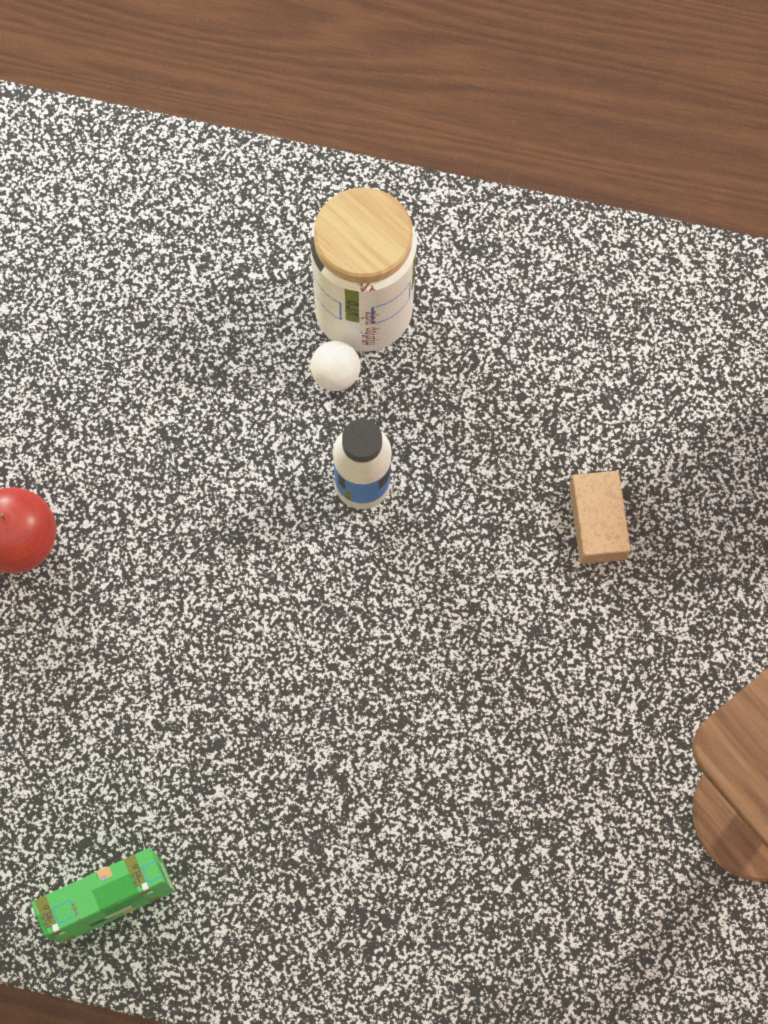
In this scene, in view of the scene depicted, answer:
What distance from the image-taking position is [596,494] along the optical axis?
1.35 metres

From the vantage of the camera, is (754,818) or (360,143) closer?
(754,818)

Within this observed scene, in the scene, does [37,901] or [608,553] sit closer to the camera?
[37,901]

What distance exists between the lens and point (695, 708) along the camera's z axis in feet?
4.35

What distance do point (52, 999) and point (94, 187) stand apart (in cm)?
93.8

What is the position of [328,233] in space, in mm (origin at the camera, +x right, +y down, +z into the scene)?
(-41, -207, 1285)

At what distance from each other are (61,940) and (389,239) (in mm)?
564

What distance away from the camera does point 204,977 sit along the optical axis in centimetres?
126.2

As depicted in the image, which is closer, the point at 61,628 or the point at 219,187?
the point at 61,628

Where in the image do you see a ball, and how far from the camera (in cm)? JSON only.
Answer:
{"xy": [335, 366], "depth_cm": 136.5}

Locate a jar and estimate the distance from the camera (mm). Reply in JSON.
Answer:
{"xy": [363, 268], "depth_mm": 1277}

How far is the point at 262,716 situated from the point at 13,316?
0.39m

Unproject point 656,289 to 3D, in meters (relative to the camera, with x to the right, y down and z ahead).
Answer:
(0.225, -0.184, 1.429)

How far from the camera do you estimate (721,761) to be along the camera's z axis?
102.8cm

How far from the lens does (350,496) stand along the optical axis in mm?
1345

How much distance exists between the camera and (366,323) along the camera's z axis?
1.35 meters

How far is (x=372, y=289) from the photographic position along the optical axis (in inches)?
50.91

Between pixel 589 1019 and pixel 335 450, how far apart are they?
45.6 cm

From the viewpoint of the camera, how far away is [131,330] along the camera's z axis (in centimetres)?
141.4
